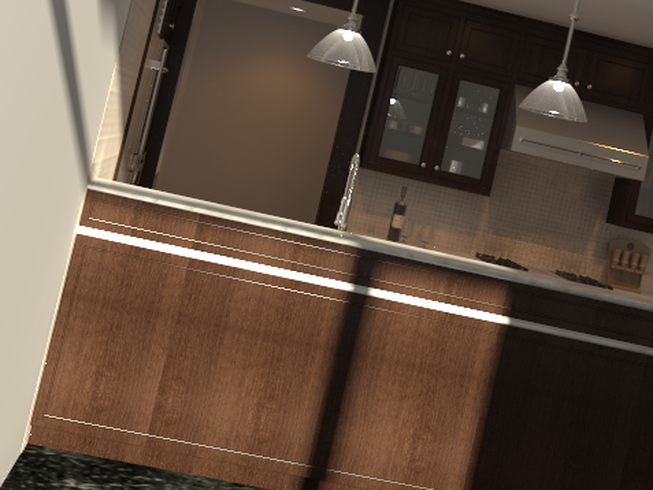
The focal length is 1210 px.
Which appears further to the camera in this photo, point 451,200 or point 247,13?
point 247,13

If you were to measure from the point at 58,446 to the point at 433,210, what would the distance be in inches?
154

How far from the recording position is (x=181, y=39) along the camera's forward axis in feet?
26.9

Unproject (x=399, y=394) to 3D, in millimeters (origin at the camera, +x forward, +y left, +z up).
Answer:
(5184, -307, -619)

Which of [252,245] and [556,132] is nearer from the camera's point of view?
[252,245]

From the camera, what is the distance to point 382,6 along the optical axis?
326 inches

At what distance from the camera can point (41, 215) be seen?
3.78m

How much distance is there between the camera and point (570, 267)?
8585mm

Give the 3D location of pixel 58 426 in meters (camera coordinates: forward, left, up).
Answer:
(5.07, 1.07, -0.71)

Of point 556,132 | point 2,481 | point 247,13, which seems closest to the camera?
point 2,481

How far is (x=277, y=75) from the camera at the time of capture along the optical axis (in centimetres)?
1177

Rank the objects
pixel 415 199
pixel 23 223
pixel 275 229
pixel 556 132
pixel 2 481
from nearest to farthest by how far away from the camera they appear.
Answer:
pixel 23 223 → pixel 2 481 → pixel 275 229 → pixel 556 132 → pixel 415 199

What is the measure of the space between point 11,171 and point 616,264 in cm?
618

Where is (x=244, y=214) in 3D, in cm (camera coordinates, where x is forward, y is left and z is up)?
(508, 34, 13)

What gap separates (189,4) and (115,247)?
3.55m

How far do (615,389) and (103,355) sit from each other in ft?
7.08

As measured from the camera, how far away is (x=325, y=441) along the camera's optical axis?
5180 mm

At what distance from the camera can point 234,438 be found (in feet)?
16.9

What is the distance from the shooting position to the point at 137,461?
519 cm

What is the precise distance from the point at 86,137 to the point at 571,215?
484 centimetres

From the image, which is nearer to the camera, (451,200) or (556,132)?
(556,132)

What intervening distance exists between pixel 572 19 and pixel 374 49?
3.08 metres

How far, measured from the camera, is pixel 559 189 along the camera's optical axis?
852 cm
